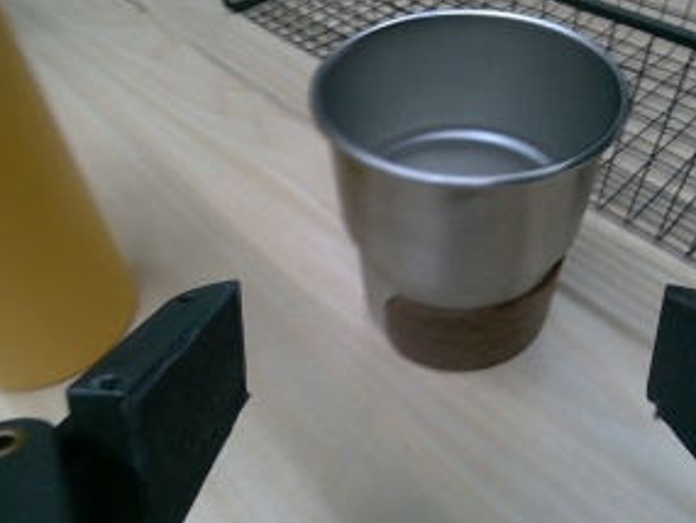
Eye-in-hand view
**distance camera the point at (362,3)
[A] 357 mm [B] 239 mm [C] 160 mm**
A

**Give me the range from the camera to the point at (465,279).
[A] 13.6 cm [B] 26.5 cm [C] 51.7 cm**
A

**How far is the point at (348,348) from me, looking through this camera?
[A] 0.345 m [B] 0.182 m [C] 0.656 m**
B

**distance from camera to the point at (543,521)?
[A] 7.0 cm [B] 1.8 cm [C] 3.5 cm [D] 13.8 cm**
D

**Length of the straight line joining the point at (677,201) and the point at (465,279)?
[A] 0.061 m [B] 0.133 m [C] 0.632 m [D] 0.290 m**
B

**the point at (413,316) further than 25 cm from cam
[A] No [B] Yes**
A

